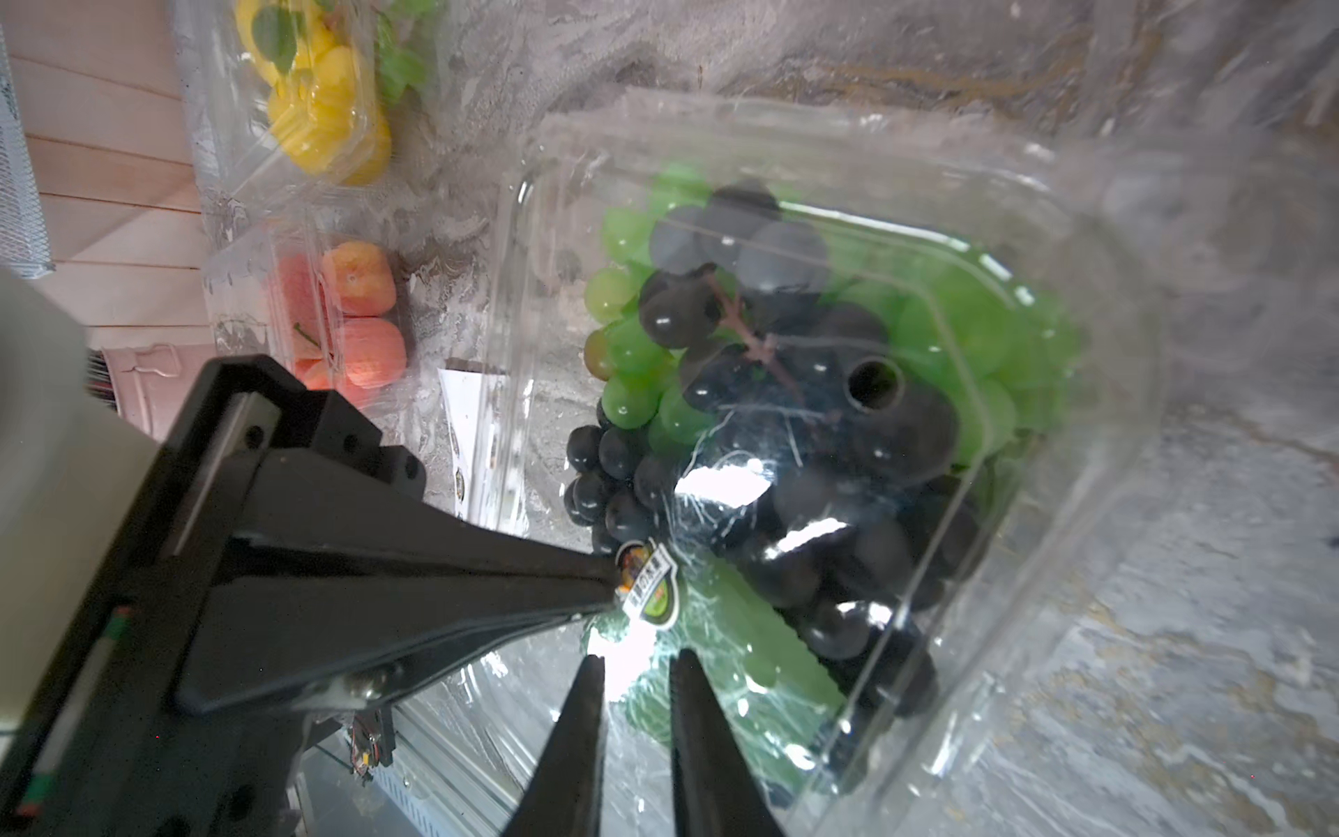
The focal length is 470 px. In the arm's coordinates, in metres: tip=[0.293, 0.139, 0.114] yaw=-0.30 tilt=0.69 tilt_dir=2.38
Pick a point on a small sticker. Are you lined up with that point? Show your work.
Small sticker: pixel (649, 583)
Going straight down, the gripper lands at: (807, 516)
Gap right in the picture ≈ -0.017 m
Gap up in the picture ≈ 0.003 m
Picture right, in the arm's axes = (cos(yaw), sin(yaw)) = (cos(-0.30), sin(-0.30)) = (0.955, -0.296)
Picture up, in the arm's axes = (-sin(yaw), cos(yaw)) = (0.296, 0.955)
Move = gap right × picture right + gap up × picture up = -0.017 × (0.955, -0.296) + 0.003 × (0.296, 0.955) = (-0.015, 0.008) m
Target = tip + move = (0.293, 0.139) + (-0.015, 0.008) = (0.278, 0.147) m
Length of the move = √((-0.015)² + 0.008²) = 0.017 m
Lined up (within 0.02 m)? 0.017 < 0.02, so yes
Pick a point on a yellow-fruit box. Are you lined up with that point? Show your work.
Yellow-fruit box: pixel (319, 95)
Going straight down, the gripper lands at: (807, 516)
Gap right in the picture ≈ -0.253 m
Gap up in the picture ≈ 0.179 m
Picture right, in the arm's axes = (cos(yaw), sin(yaw)) = (cos(-0.30), sin(-0.30)) = (0.955, -0.296)
Picture up, in the arm's axes = (-sin(yaw), cos(yaw)) = (0.296, 0.955)
Move = gap right × picture right + gap up × picture up = -0.253 × (0.955, -0.296) + 0.179 × (0.296, 0.955) = (-0.189, 0.246) m
Target = tip + move = (0.293, 0.139) + (-0.189, 0.246) = (0.104, 0.385) m
Length of the move = √((-0.189)² + 0.246²) = 0.310 m
Lined up (within 0.02 m)? 0.310 ≥ 0.02, so no
